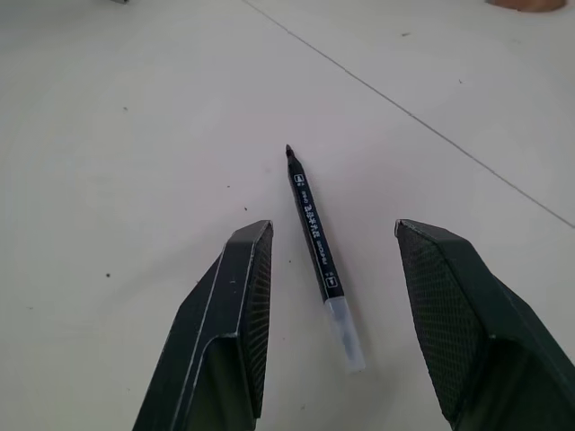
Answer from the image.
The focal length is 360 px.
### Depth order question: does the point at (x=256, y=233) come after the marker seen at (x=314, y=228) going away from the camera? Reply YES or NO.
NO

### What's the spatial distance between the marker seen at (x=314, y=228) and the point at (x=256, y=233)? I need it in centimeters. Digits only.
10.4

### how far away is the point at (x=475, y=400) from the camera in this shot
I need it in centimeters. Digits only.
6.3

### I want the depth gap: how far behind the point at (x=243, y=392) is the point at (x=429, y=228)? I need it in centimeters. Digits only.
2.0

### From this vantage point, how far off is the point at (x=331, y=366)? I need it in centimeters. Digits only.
15.0

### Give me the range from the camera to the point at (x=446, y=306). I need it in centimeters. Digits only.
7.0

